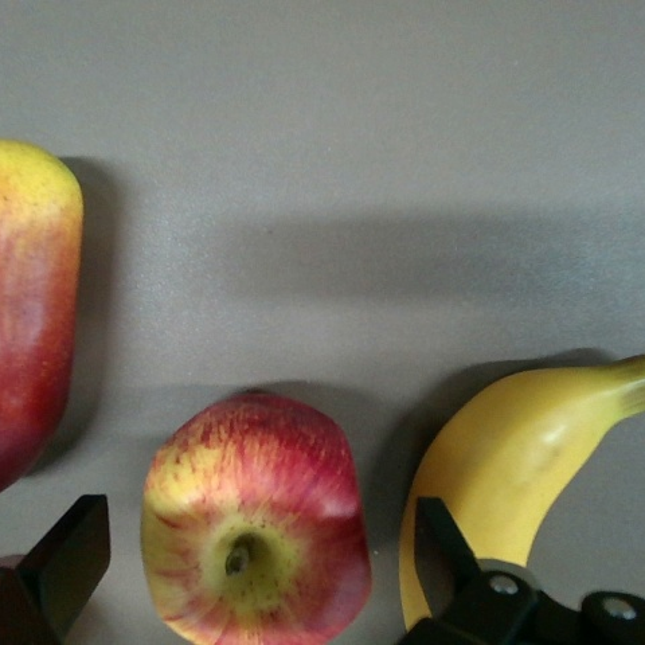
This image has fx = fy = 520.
(1) Camera's view: is leftward or rightward the way to push the apple so it ends up touching the banana?
[A] rightward [B] leftward
Solution: [A] rightward
(2) To slide the apple toward the banana, which way do I push it, right or left, from the camera's view?
[A] left [B] right
Solution: [B] right
